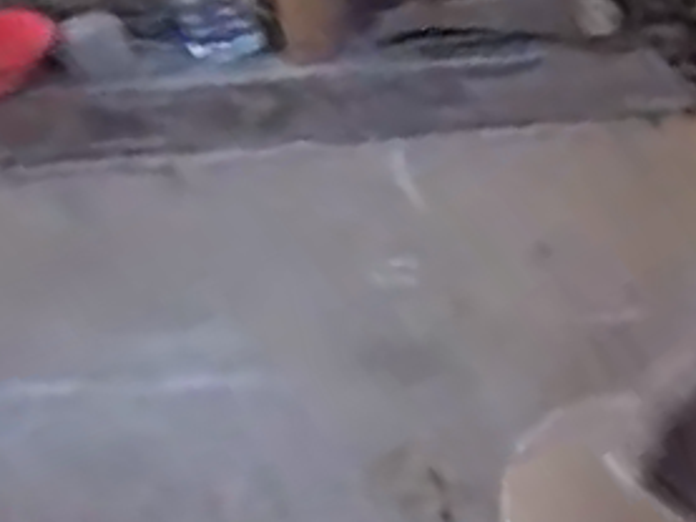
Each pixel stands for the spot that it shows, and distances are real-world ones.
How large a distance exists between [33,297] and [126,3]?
310mm

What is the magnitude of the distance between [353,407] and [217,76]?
35.0 centimetres

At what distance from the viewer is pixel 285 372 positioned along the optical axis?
56.25 inches

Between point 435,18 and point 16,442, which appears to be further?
point 16,442

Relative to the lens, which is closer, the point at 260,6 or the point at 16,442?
the point at 260,6

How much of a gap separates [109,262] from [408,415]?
1.092 feet

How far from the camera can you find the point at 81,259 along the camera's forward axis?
1449 millimetres

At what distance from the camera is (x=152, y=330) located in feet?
4.779

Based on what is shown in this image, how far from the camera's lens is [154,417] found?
58.51 inches

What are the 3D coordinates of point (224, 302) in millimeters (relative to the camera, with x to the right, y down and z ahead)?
(-118, 40, 1420)

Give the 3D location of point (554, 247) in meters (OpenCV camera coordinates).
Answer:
(0.189, -0.012, 1.288)

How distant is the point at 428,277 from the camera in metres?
1.340

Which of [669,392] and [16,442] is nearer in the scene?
[669,392]

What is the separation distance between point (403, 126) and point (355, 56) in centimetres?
9.4

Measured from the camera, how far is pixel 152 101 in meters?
1.351

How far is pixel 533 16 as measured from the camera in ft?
4.139

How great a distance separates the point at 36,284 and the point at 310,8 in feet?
1.293

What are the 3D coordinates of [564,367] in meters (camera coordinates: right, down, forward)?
(0.204, 0.102, 1.329)

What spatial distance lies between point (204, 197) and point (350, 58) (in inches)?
7.47

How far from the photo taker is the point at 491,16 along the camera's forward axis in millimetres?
1278

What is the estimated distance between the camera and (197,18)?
4.639ft
